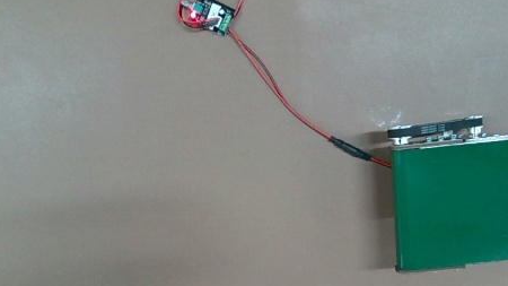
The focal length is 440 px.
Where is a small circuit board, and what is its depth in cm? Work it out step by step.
Pixel: (208, 9)
Edges: (193, 6), (229, 23)
Span in the image = sqrt((229 - 193)**2 + (23 - 6)**2) = 40 px
Physical span ~ 4.9 cm
Distance from the camera = focal length * physical span / span in the image = 440 * 4.9 / 40 = 53.9 cm
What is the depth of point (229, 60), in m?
0.56
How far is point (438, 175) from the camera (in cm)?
51.2
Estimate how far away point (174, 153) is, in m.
0.58
